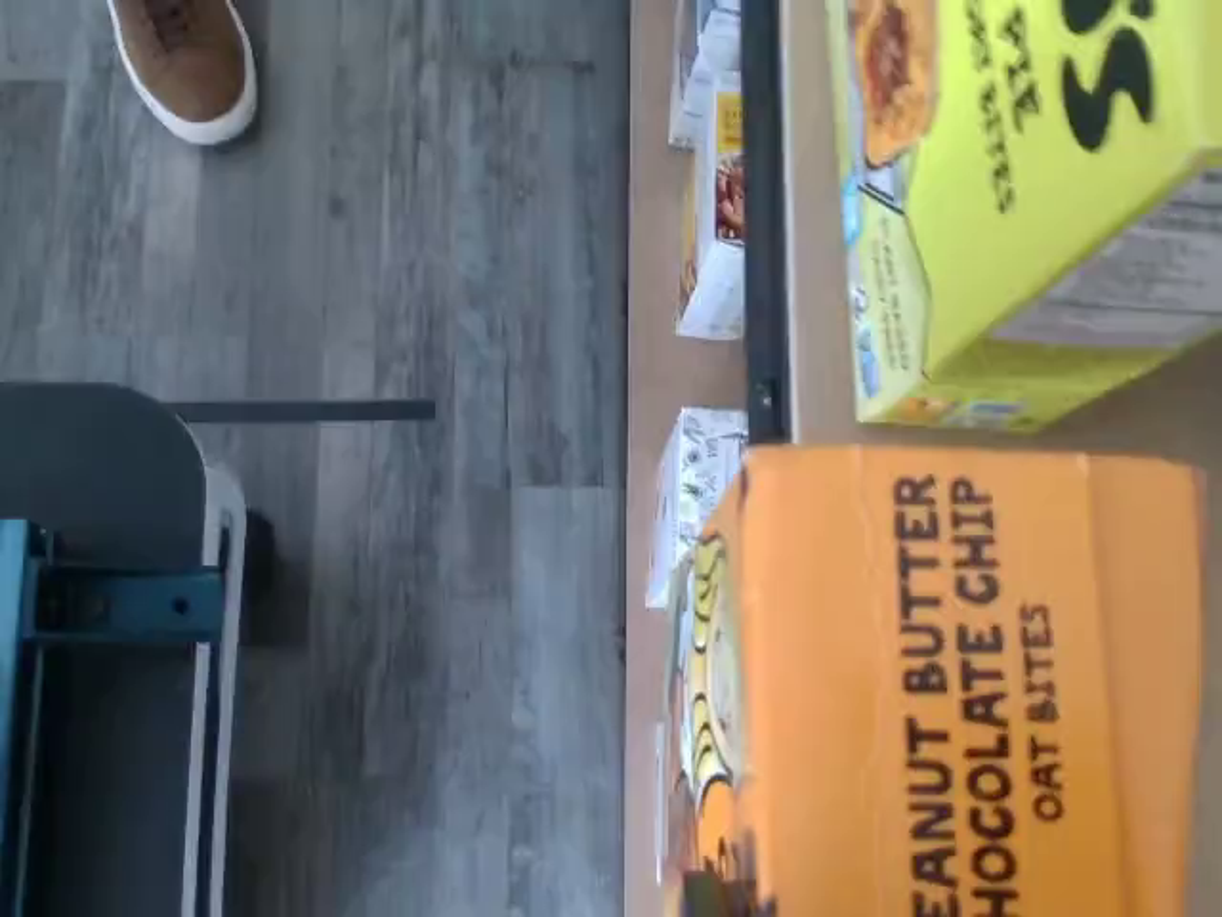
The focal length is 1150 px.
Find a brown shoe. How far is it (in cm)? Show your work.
Position in the image: (184, 48)
Edges: (132, 78), (250, 52)
Size in pixels = √((250 − 132)² + (78 − 52)²) = 121 px
True size ≈ 10.7 cm
Depth = focal length × true size / size in pixels = 1150 × 10.7 / 121 = 101.7 cm
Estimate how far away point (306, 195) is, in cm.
108.5
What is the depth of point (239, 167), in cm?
108.9
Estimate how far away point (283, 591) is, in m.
1.002
